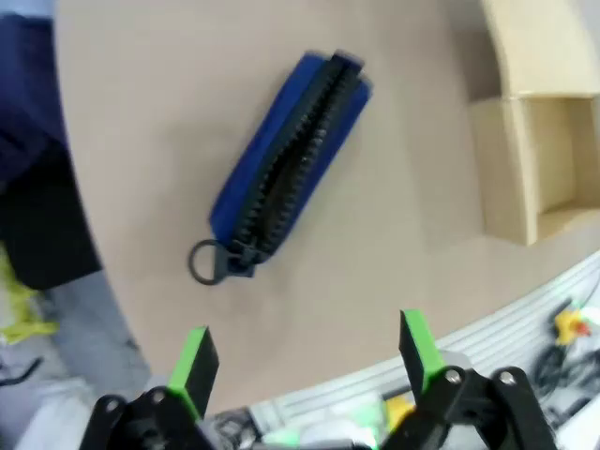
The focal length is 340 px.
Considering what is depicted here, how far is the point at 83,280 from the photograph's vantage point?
4.125ft

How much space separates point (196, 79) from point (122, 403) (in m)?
0.328

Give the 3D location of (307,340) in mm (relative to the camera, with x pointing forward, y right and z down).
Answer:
(405, 9, 137)

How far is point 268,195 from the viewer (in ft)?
0.899

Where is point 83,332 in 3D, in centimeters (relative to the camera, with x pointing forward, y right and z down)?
(131.2, -100.7, 47.7)

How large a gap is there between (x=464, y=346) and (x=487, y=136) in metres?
0.457

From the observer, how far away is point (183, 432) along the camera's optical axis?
0.075 meters

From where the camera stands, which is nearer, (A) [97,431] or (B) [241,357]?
(A) [97,431]

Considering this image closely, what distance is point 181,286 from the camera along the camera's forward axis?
1.190ft

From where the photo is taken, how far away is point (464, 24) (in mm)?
375

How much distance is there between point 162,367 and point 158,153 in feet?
0.841

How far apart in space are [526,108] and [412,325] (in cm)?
47.6

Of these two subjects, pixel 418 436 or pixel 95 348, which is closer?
pixel 418 436

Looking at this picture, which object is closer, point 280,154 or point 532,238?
point 280,154

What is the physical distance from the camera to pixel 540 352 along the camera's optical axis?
0.701 m

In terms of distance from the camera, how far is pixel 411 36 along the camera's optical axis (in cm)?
36.3

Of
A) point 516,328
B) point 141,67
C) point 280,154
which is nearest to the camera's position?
point 280,154

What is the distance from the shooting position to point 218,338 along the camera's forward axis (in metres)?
0.383

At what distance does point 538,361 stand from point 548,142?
611 mm

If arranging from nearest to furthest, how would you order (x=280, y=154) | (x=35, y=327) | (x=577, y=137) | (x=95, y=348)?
1. (x=280, y=154)
2. (x=577, y=137)
3. (x=35, y=327)
4. (x=95, y=348)

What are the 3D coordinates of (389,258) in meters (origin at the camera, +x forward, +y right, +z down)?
(0.405, 0.109, 0.034)

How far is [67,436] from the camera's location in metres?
1.013
